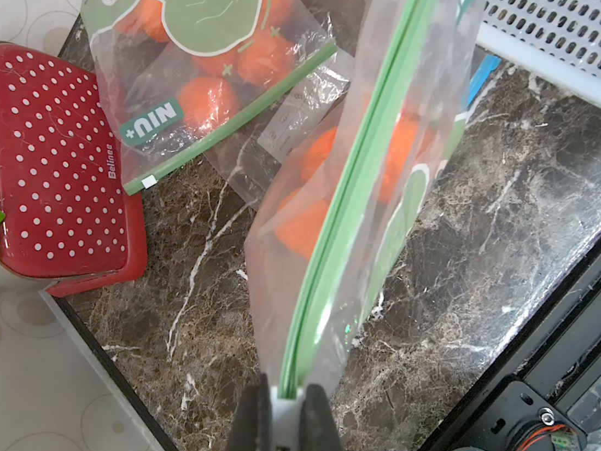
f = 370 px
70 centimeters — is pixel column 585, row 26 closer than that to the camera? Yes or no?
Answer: Yes.
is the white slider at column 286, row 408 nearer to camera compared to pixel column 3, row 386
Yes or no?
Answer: Yes.
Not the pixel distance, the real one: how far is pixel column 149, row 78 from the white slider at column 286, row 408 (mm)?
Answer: 370 millimeters.
